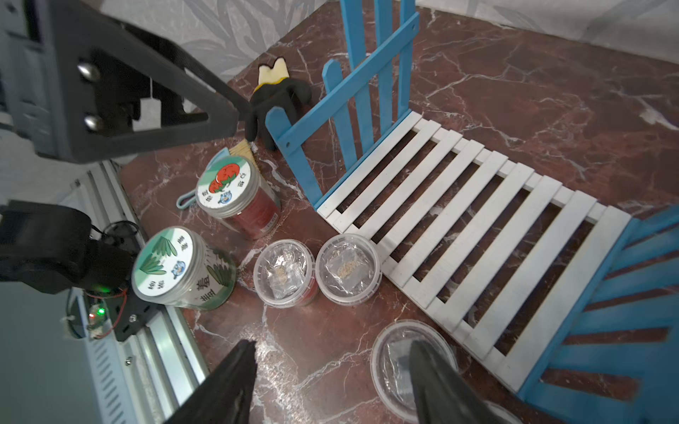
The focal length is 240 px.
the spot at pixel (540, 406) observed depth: 18.3 cm
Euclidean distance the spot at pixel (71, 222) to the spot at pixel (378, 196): 39.3 cm
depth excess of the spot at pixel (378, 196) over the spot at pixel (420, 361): 25.3 cm
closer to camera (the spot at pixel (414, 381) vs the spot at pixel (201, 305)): the spot at pixel (414, 381)
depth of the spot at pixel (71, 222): 29.4 cm
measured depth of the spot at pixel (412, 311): 27.1 cm
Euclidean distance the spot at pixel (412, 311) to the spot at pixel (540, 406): 11.7 cm
